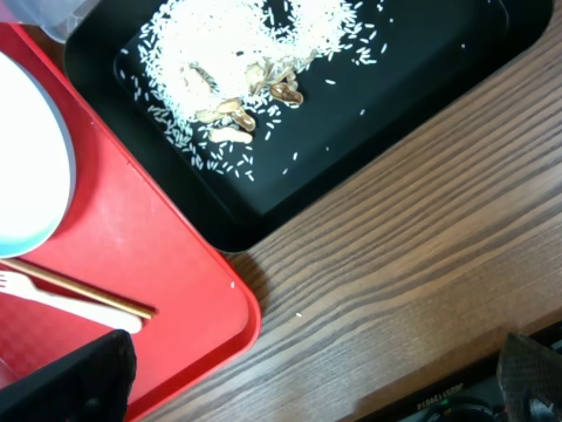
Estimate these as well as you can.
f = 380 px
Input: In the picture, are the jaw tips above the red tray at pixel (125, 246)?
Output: no
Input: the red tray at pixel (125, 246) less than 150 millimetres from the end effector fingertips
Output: no
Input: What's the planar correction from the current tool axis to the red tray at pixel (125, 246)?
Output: left 171 millimetres / down 98 millimetres
